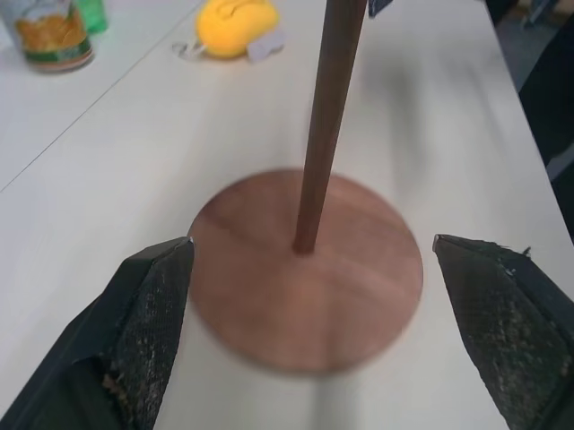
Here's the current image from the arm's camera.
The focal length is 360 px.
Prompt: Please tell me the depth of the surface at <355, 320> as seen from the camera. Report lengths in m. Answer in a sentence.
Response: The surface at <355, 320> has a depth from the camera of 0.204 m.

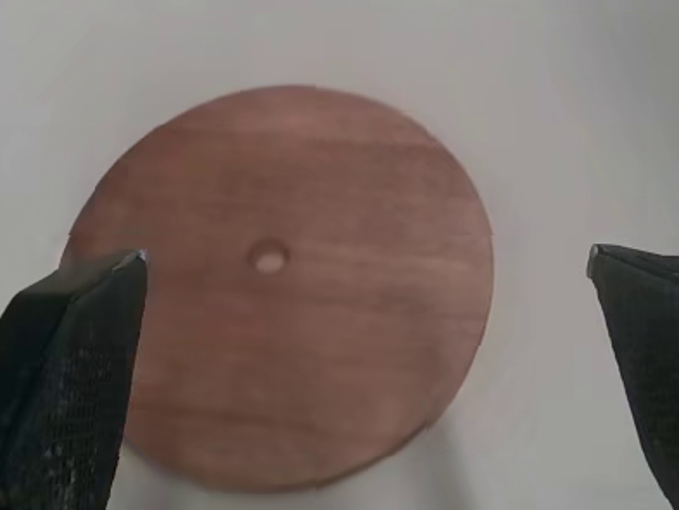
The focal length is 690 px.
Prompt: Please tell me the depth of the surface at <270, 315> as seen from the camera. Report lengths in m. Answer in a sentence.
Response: The surface at <270, 315> has a depth from the camera of 0.230 m.

